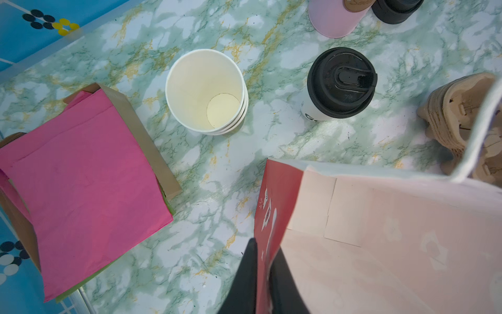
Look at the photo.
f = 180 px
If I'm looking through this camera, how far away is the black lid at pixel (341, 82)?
roughly 22.0 cm
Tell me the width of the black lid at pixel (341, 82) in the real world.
roughly 8.3 cm
